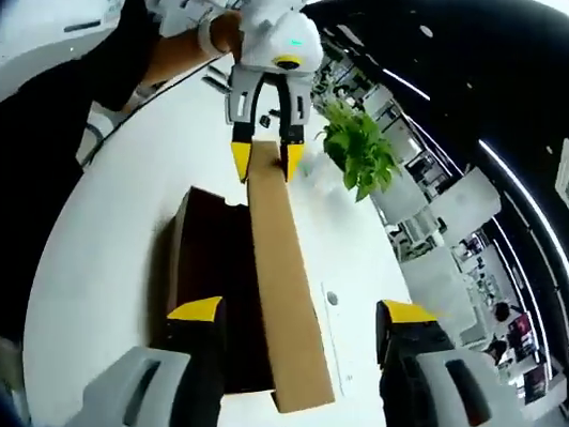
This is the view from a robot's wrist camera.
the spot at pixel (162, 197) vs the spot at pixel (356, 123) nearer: the spot at pixel (162, 197)
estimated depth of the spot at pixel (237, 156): 23.5 cm
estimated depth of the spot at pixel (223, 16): 21.0 cm
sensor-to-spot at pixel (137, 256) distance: 29.0 cm
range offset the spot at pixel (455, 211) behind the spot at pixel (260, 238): 404.5 cm
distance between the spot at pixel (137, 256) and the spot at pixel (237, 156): 22.6 cm
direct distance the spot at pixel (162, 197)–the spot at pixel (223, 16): 32.5 cm
